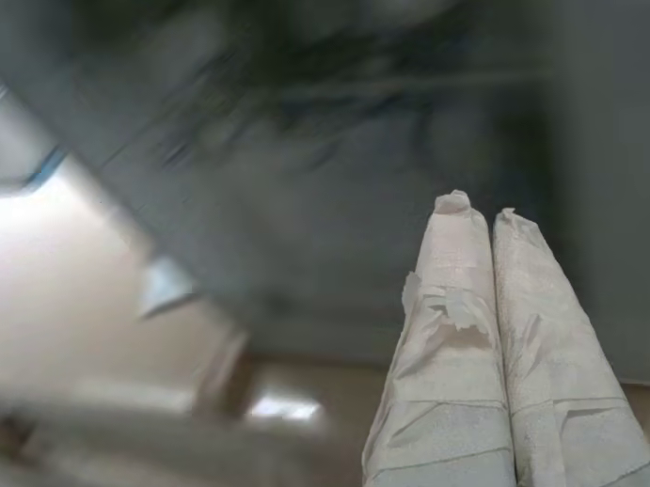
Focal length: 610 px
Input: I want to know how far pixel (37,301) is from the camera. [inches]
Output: ~31.6 inches.
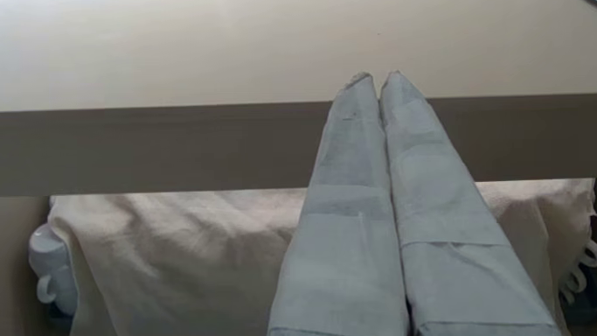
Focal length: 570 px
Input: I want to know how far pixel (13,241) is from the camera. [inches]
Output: ~30.3 inches.
